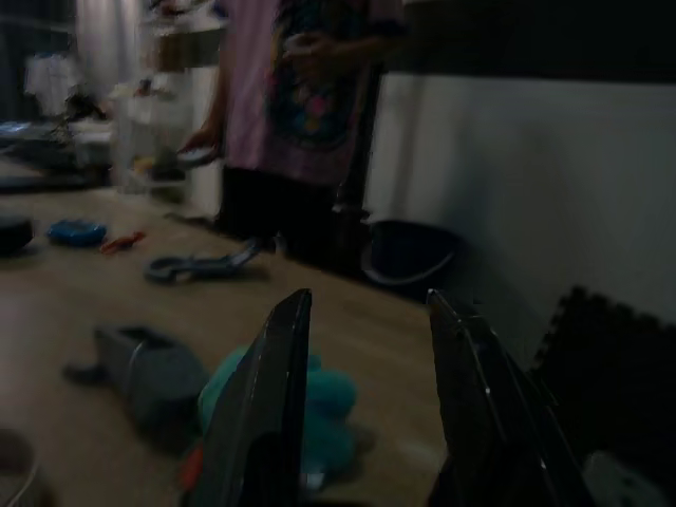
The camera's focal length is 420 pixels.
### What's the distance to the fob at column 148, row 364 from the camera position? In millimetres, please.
286 millimetres

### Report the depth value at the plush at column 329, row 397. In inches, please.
11.1 inches

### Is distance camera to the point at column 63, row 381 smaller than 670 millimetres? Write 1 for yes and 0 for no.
1

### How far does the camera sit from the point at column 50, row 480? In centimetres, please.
24.8 centimetres

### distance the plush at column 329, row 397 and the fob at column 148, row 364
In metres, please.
0.125 metres

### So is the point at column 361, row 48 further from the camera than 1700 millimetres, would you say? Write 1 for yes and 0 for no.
0

